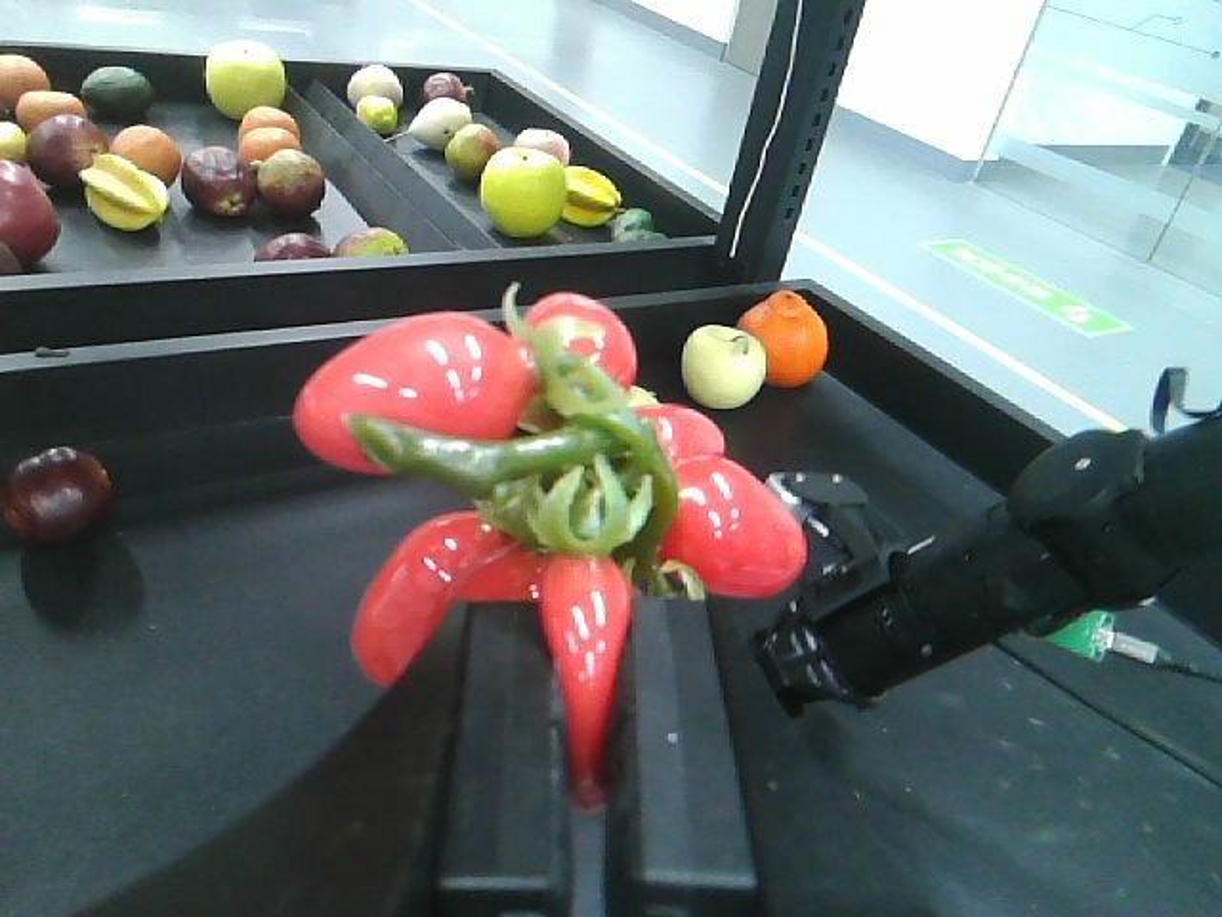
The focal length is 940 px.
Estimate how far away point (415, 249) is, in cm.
104.0
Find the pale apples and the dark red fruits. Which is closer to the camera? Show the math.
Pale apples: at (722, 365), depth ≈ 86.6 cm
Dark red fruits: at (52, 491), depth ≈ 58.1 cm
Depths: 58.1 < 86.6
Closer: dark red fruits
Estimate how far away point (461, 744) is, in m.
0.087
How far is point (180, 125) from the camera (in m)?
1.294
